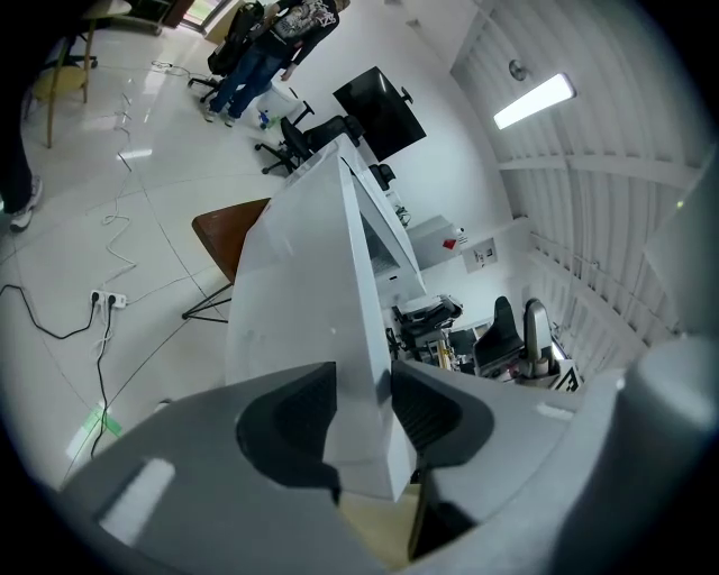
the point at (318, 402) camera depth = 75 millimetres
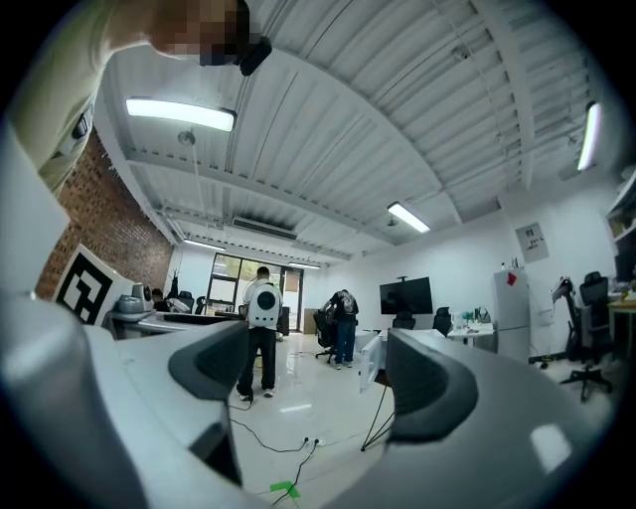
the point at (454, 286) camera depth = 2255 millimetres
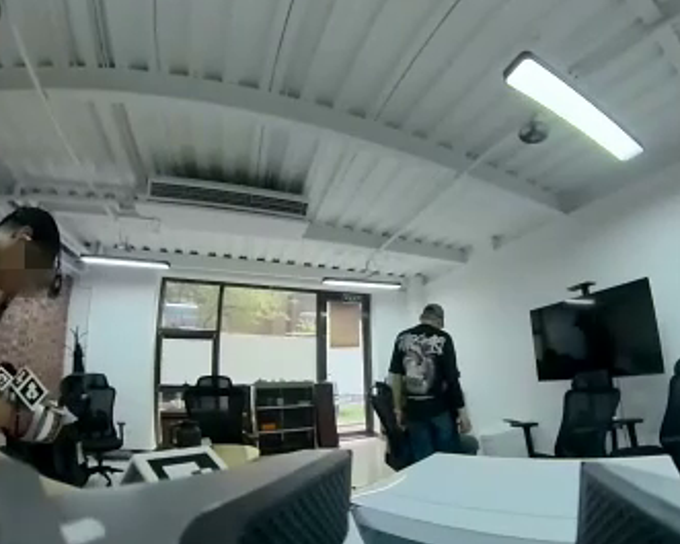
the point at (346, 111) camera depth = 2171 millimetres
